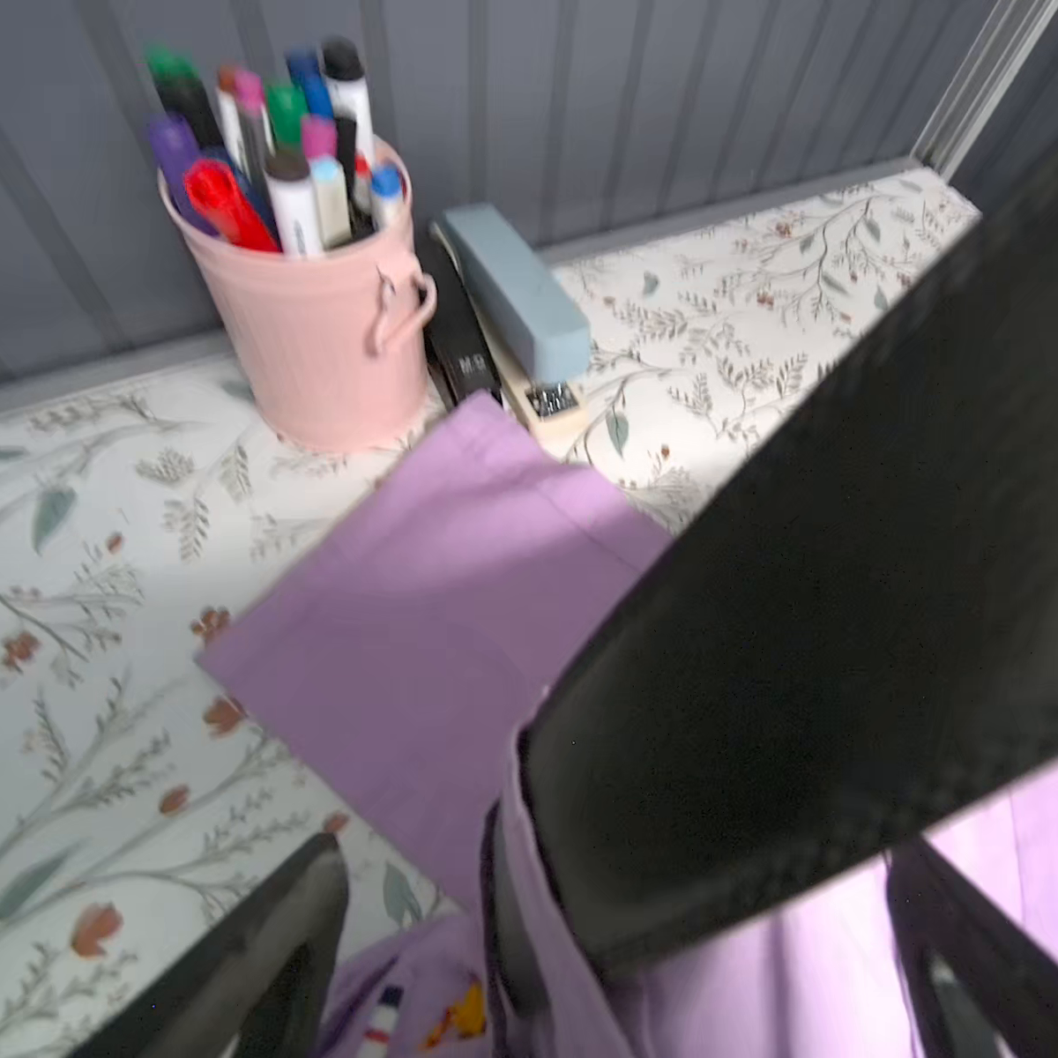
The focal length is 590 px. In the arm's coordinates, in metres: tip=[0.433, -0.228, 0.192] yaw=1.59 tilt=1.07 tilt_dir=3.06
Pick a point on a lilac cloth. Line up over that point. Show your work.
Lilac cloth: at (430, 623)
Spot straight below the gripper: (539, 916)
Gap right in the image: about -0.059 m
Gap up in the image: about 0.110 m
Image right, in the arm's axes = (cos(yaw), sin(yaw)) = (cos(1.59), sin(1.59)) = (-0.019, 1.000)
Image up, in the arm's axes = (-sin(yaw), cos(yaw)) = (-1.000, -0.019)
Move = gap right * image right + gap up * image up = -0.059 * (-0.019, 1.000) + 0.110 * (-1.000, -0.019) = (-0.109, -0.061) m
Goal = tip + move = (0.433, -0.228) + (-0.109, -0.061) = (0.324, -0.289) m
Distance to move = sqrt((-0.109)^2 + (-0.061)^2) = 0.125 m
Lined up to begin with (within 0.02 m)? 0.125 >= 0.02, so no
